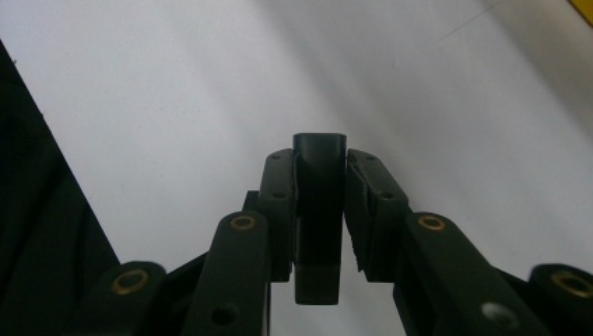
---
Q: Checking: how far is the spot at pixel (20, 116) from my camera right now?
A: Maybe 240 mm.
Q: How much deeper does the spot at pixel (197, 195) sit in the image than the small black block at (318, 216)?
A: By about 63 mm.
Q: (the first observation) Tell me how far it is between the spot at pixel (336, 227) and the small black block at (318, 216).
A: I get 7 mm.
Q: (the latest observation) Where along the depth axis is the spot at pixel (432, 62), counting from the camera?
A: Roughly 168 mm.
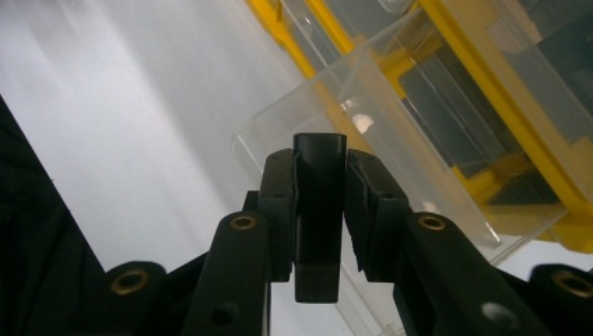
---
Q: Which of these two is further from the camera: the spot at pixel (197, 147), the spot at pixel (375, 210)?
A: The spot at pixel (197, 147), I'd say.
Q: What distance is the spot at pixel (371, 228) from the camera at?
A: Roughly 79 mm from the viewpoint.
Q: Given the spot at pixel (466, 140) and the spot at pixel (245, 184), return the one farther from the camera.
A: The spot at pixel (245, 184) is farther.
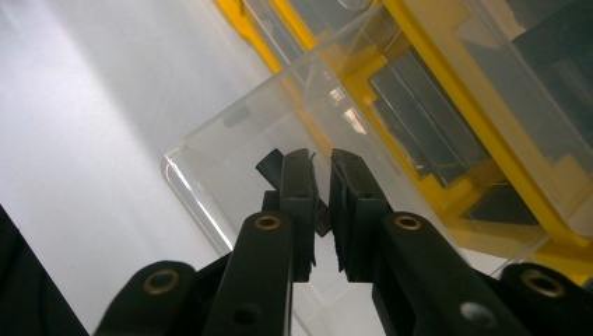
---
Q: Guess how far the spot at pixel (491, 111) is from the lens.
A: I'd say 112 mm.
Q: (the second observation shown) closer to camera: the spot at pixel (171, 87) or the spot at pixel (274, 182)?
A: It's the spot at pixel (274, 182).
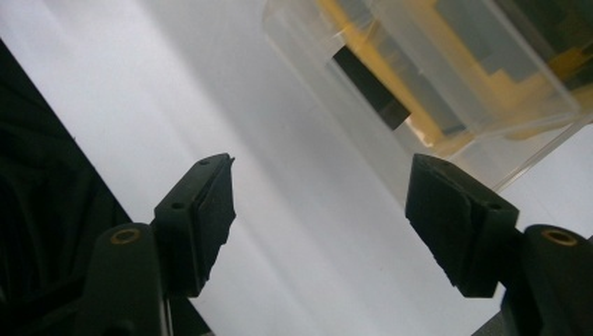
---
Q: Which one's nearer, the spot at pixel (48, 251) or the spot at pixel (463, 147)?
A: The closer one is the spot at pixel (463, 147).
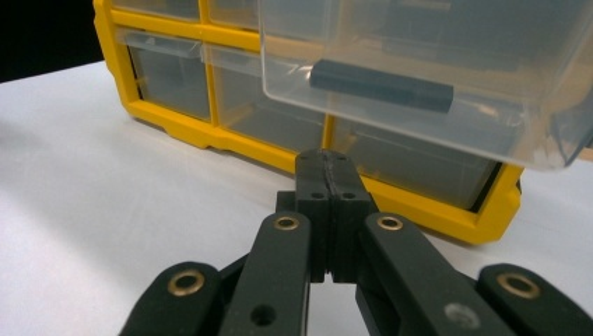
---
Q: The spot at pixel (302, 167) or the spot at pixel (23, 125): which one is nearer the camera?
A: That would be the spot at pixel (302, 167).
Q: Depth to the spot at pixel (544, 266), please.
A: The spot at pixel (544, 266) sits about 211 mm away.
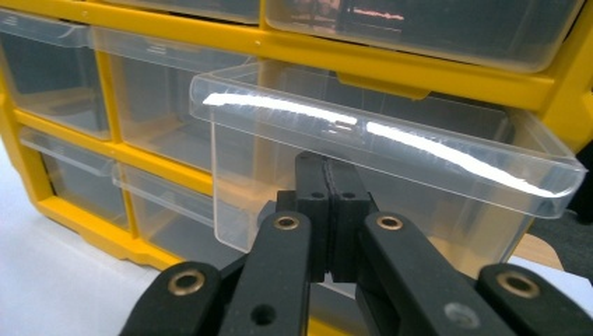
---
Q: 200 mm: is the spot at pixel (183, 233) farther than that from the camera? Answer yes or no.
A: yes
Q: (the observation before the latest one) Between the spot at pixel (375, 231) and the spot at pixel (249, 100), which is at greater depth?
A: I'd go with the spot at pixel (249, 100).
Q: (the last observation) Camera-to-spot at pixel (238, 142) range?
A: Maybe 124 mm.
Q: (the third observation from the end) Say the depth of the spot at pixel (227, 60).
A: 320 mm.
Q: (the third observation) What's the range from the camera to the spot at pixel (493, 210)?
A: It's roughly 168 mm from the lens.
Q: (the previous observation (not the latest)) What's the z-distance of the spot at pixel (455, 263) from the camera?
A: 209 mm.
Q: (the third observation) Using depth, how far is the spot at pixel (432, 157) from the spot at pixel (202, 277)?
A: Straight line: 182 mm.
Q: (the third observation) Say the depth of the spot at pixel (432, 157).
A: The camera is 205 mm from the spot at pixel (432, 157).
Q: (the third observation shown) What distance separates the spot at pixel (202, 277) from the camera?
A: I'd estimate 65 mm.
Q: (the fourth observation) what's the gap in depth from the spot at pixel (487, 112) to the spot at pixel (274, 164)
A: 104 mm.
